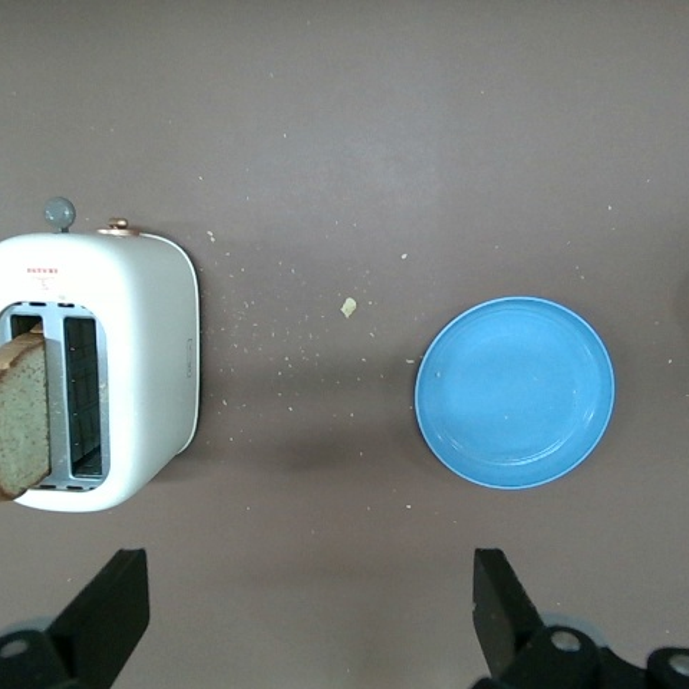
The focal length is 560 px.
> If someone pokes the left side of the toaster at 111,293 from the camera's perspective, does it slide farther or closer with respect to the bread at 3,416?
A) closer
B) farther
B
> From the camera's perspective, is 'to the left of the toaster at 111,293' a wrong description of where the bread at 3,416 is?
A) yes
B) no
B
